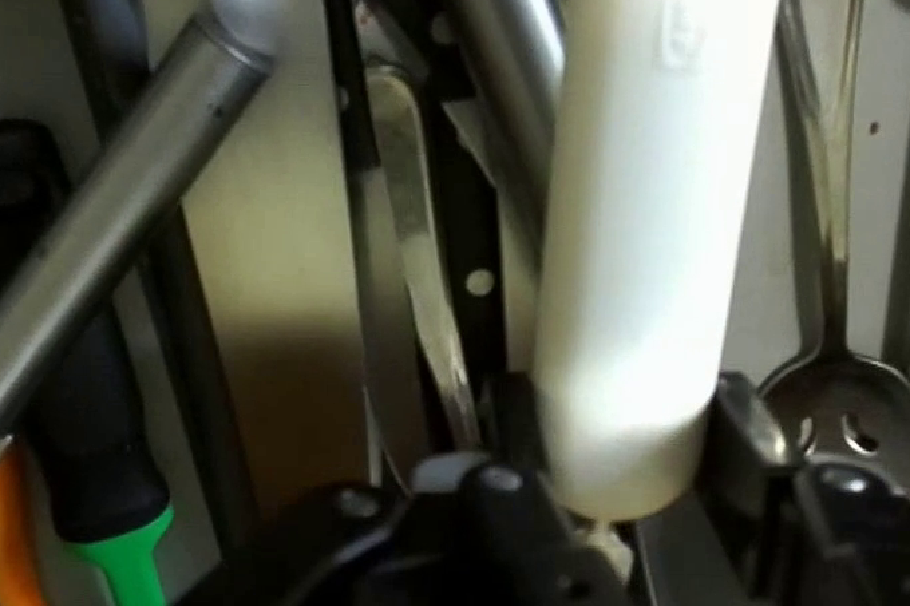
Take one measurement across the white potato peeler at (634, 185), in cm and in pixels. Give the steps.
Actual size: about 2.9 cm
Endpoints: (547, 176), (747, 198)
Size in the image = sqrt((747 - 547)^2 + (198 - 176)^2) = 201 px
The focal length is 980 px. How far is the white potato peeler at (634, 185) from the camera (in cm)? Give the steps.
Distance from the camera = focal length * actual size / size in the image = 980 * 2.9 / 201 = 14.1 cm
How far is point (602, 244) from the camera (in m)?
0.145
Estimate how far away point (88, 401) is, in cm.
24.6
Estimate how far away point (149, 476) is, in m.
0.265
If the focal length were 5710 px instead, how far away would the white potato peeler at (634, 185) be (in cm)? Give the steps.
Distance from the camera = focal length * actual size / size in the image = 5710 * 2.9 / 201 = 82.4 cm
